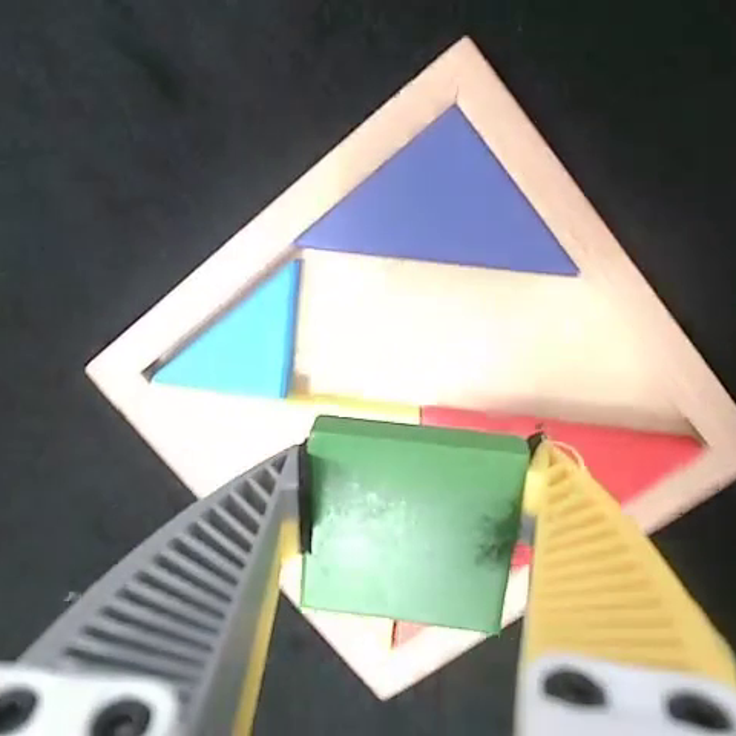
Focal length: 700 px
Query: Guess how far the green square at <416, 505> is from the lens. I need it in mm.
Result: The distance from the camera to the green square at <416, 505> is 124 mm.
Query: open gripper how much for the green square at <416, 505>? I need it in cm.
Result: To fit around the green square at <416, 505>, the fingers should spread 3.6 cm.
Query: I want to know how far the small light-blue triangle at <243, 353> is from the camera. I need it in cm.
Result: The small light-blue triangle at <243, 353> sits 17.1 cm from the camera.
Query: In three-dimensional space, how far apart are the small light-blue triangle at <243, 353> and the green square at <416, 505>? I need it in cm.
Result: The real-world distance between the small light-blue triangle at <243, 353> and the green square at <416, 505> is approximately 6.6 cm.
